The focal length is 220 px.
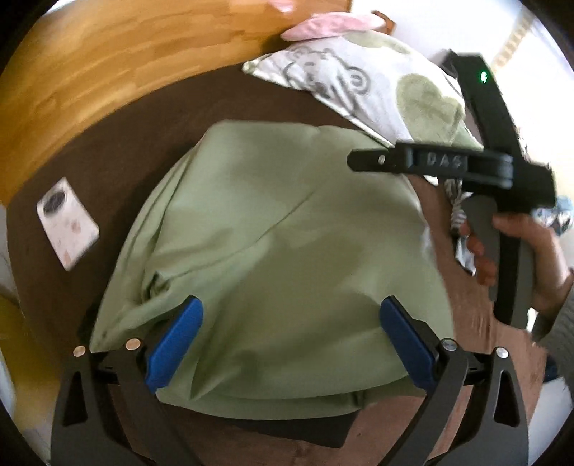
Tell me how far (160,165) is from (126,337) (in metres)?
0.279

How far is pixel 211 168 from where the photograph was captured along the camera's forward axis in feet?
0.595

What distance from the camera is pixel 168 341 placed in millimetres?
73

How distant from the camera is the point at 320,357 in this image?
0.362ft

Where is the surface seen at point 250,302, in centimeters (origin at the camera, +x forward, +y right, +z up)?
(13.1, -2.3, -4.0)

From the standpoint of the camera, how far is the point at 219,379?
0.333ft

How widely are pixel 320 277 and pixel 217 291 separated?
0.066 m

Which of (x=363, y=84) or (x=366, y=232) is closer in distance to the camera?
(x=366, y=232)

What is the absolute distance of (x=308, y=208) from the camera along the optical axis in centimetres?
18.8

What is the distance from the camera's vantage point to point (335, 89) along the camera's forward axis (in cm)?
48.7

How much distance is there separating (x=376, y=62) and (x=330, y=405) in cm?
70.8

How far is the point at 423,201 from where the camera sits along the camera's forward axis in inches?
17.50

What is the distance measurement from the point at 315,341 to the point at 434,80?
70.8cm

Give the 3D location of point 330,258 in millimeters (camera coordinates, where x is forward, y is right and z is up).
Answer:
(148, 29, -15)

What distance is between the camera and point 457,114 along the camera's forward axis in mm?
431

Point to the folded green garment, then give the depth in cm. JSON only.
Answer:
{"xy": [280, 250], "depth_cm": 16.1}

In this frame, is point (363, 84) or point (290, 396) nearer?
point (290, 396)

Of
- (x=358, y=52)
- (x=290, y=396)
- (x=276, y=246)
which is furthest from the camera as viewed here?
(x=358, y=52)
